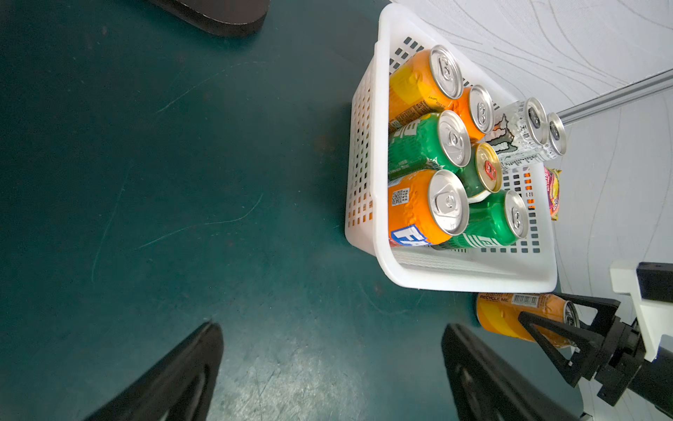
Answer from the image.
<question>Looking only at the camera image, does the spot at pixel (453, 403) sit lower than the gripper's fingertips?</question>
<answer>Yes.</answer>
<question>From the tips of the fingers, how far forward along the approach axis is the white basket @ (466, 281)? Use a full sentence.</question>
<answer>The axial distance from the jaws to the white basket @ (466, 281) is 4.2 inches.</answer>
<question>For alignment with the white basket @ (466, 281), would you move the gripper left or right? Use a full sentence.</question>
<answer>To bring the tool in line with the white basket @ (466, 281), nudge it right.</answer>
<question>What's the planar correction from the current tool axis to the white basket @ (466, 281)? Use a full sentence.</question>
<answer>To center the white basket @ (466, 281) on the tool axis, the gripper moves 5.1 inches right and 3.0 inches down.</answer>
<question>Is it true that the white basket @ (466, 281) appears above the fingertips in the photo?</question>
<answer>Yes.</answer>
